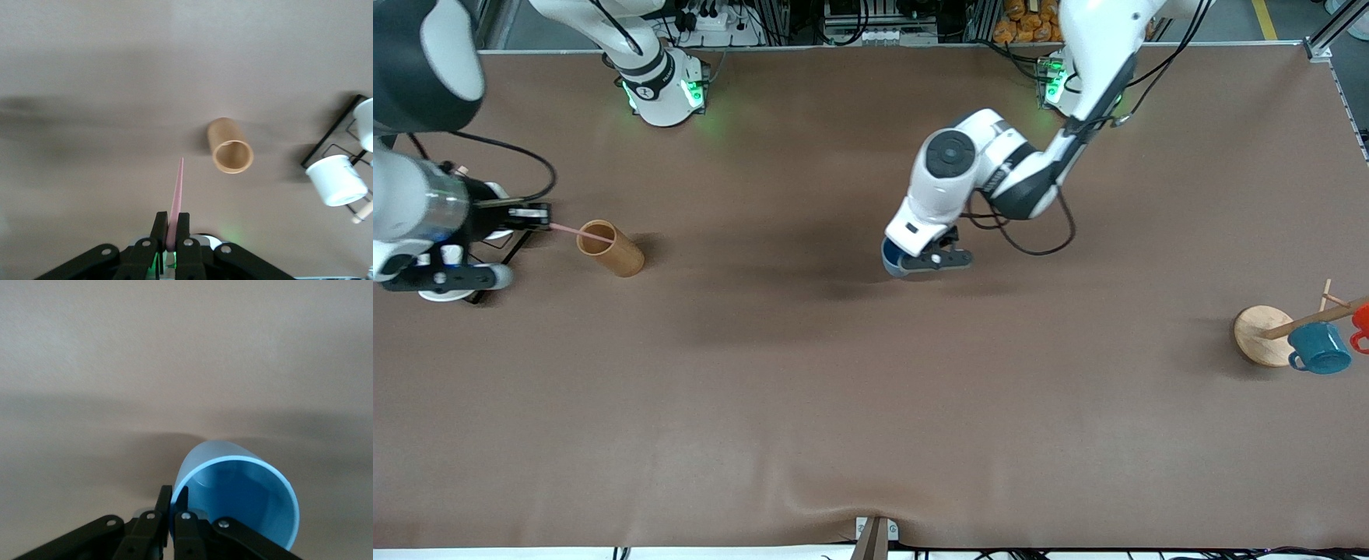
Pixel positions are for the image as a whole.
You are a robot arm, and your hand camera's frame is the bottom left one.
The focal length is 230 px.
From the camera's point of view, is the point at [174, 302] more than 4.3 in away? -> Yes.
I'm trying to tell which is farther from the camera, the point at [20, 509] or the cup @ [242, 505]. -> I think the point at [20, 509].
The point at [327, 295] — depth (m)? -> Depth: 0.237 m.
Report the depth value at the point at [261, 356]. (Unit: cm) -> It's 24.6 cm away.
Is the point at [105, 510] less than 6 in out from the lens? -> No.
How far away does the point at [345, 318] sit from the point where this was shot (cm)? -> Looks like 24.2 cm.
